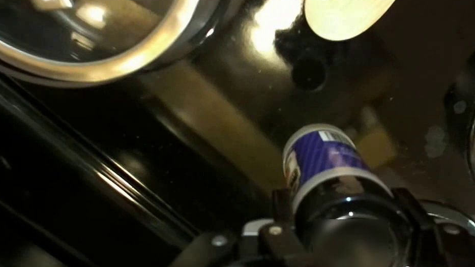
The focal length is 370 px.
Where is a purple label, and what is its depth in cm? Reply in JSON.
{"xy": [324, 151], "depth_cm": 19.8}
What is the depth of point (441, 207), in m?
0.391
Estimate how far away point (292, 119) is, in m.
0.355
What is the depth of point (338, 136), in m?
0.221
